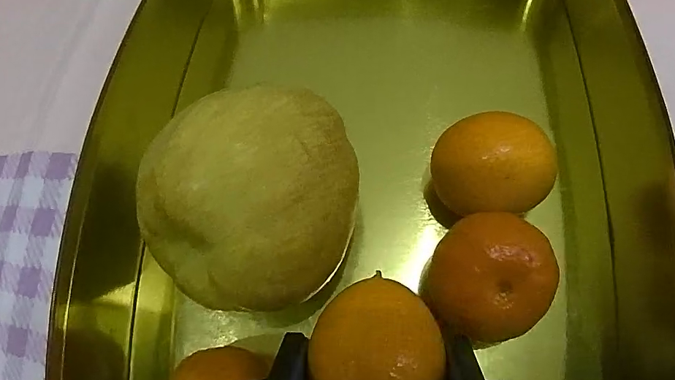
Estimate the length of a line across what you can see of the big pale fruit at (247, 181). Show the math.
True span ≈ 5.6 cm
Edges: (247, 88), (247, 311)
Span in pixels = 311 − 88 = 223 px
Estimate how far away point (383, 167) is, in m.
0.158
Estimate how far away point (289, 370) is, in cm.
9.6
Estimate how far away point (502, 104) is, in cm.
16.5
